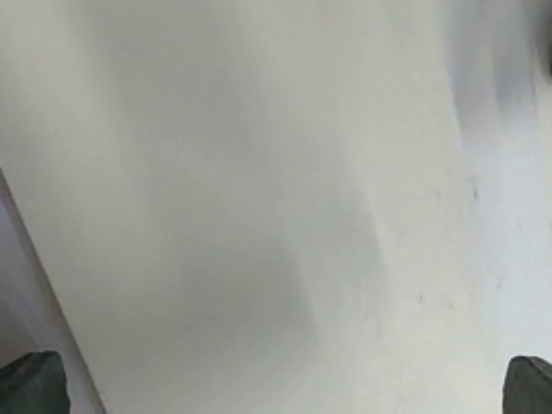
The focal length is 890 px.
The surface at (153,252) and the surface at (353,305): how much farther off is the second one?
Around 2.6 centimeters, I think.
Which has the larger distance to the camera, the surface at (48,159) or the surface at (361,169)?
It would be the surface at (361,169).
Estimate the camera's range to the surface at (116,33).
14.7 centimeters or so.
